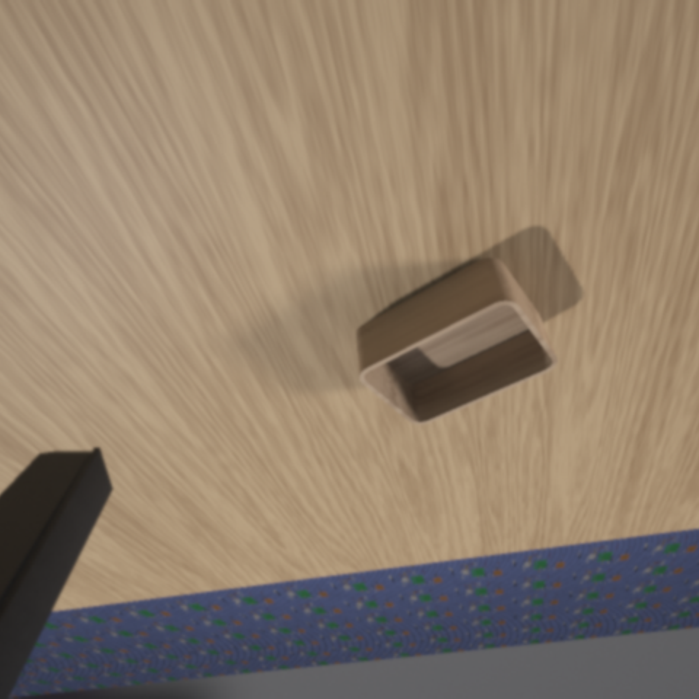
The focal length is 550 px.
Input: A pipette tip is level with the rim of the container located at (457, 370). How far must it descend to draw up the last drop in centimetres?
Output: 2.1
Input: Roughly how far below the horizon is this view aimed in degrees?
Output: 42
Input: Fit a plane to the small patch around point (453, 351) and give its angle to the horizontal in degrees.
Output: 0
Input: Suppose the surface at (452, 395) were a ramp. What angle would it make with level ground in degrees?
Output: 90
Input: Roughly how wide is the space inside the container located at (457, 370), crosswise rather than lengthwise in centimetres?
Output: 4.3
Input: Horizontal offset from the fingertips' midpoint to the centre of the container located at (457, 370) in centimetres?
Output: 9.7
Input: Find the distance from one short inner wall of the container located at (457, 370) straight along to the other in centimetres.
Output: 6.0
